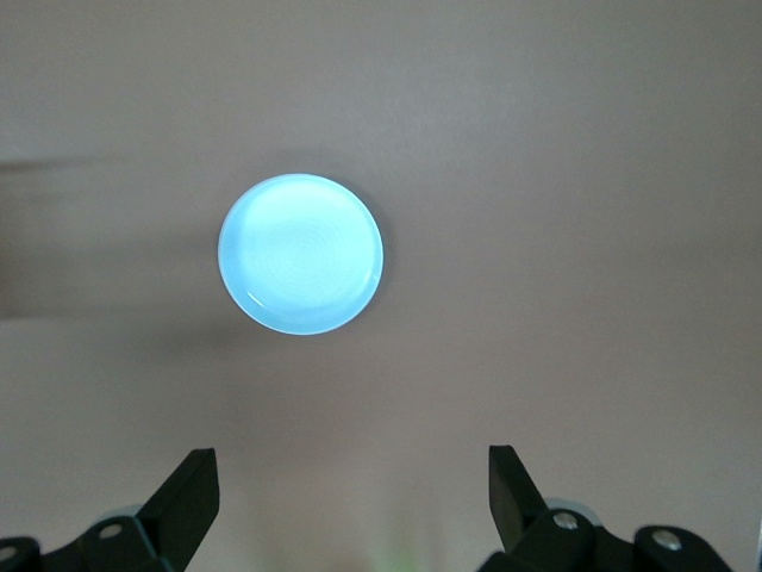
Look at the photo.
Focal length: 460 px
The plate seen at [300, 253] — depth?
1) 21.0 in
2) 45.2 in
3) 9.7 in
1)
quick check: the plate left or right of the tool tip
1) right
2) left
2)
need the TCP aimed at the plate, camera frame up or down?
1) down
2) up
2)
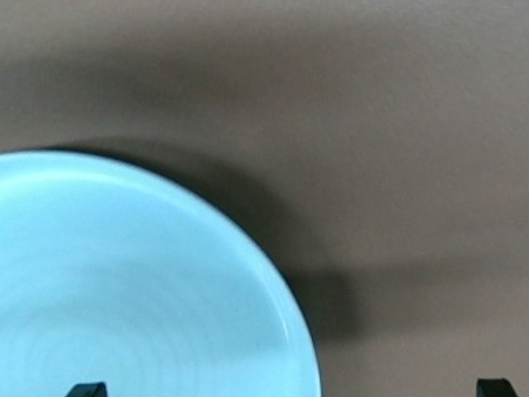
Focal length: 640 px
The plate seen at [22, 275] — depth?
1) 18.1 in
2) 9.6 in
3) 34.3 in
2)
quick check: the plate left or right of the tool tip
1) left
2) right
1)
